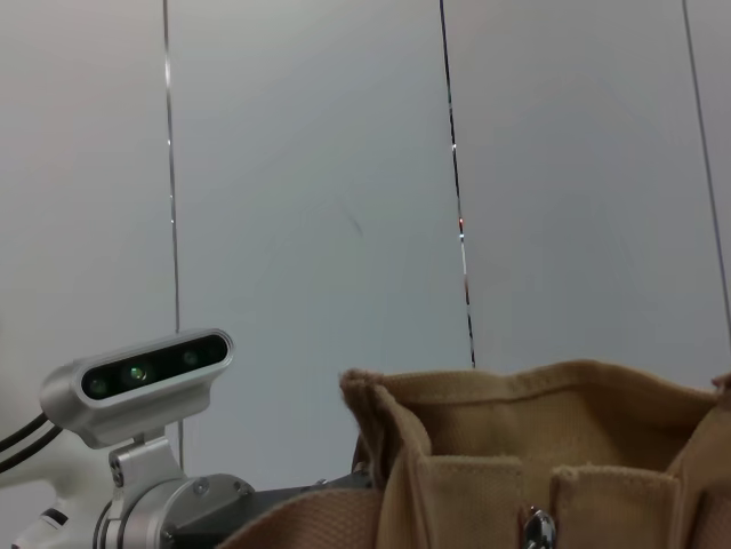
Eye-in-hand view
The distance between the lens and the spot at pixel <61, 32> is 804 mm.
The spot at pixel <162, 95> and the spot at pixel <346, 340> are 377 mm apart.
From the viewpoint of this photo, the spot at pixel <346, 340> is 895 mm away.
